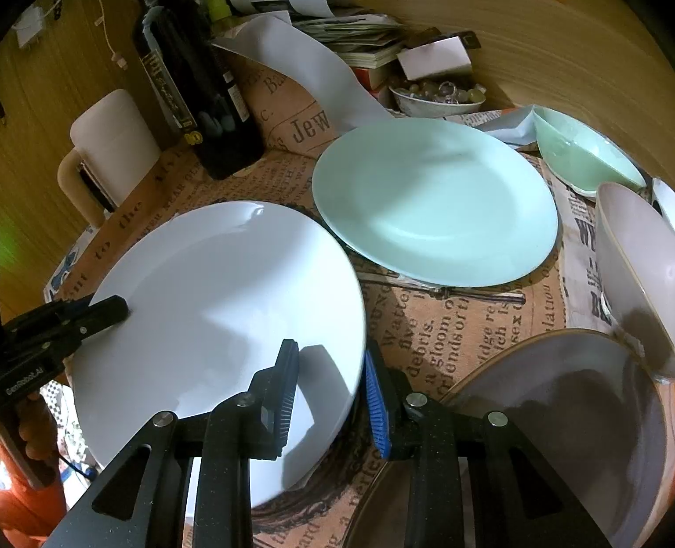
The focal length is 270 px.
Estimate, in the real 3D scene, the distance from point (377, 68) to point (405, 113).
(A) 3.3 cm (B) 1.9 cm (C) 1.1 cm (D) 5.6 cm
D
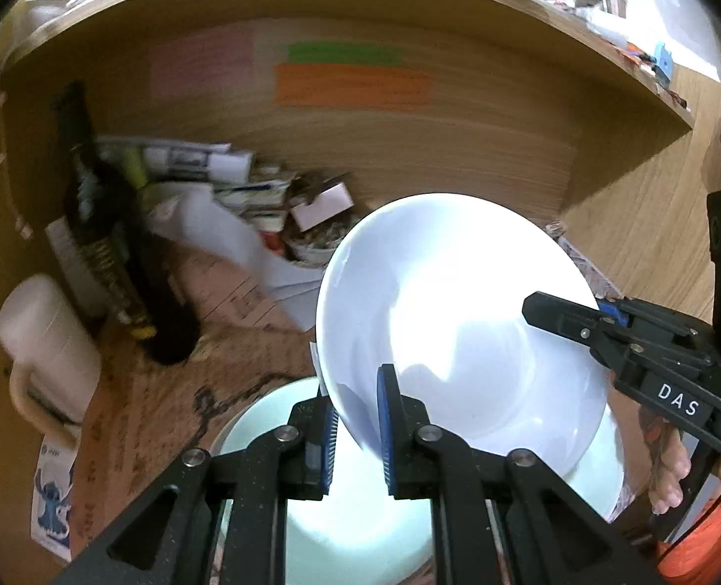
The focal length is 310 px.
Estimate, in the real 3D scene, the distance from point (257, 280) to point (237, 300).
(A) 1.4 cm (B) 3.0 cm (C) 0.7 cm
B
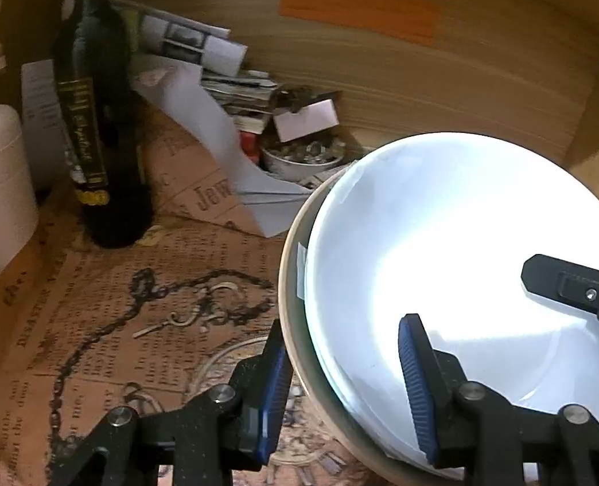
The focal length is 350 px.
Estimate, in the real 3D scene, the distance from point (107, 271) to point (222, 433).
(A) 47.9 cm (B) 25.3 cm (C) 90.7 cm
B
